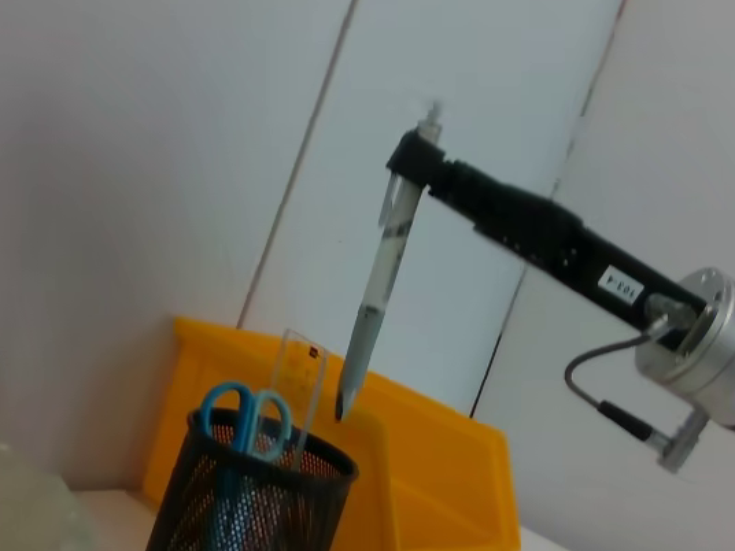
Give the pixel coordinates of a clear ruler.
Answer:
[298,366]

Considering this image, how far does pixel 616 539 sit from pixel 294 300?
1.398ft

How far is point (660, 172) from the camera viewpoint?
85.2cm

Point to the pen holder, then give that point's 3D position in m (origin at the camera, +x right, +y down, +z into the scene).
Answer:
[243,524], at (-0.052, 0.104, 0.350)

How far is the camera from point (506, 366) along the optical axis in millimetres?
903

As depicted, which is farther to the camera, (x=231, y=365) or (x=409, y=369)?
(x=409, y=369)

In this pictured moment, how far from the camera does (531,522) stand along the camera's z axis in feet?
2.857

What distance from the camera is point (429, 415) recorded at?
0.567 metres

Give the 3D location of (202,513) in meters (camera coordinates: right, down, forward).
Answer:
(-0.070, 0.101, 0.353)

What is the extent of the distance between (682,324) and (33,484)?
306 mm

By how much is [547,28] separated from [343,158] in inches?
11.35

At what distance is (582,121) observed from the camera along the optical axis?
0.897 m

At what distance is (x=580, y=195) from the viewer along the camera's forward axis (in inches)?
34.99

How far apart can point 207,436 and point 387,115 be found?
36.0cm

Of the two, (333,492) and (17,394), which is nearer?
(333,492)

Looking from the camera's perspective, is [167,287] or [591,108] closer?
[167,287]

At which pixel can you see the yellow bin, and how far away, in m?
[449,496], 0.547 m

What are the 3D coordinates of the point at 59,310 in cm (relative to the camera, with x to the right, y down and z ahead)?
(-17.7, 2.0, 47.7)

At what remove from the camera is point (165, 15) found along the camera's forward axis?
47.6cm

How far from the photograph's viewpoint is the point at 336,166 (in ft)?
2.033
